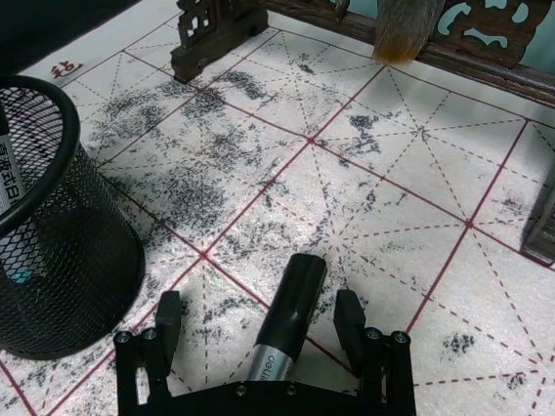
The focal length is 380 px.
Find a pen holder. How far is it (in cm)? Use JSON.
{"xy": [64, 234], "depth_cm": 13.7}
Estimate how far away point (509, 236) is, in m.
0.194
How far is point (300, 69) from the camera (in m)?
0.291
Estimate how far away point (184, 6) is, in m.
0.263
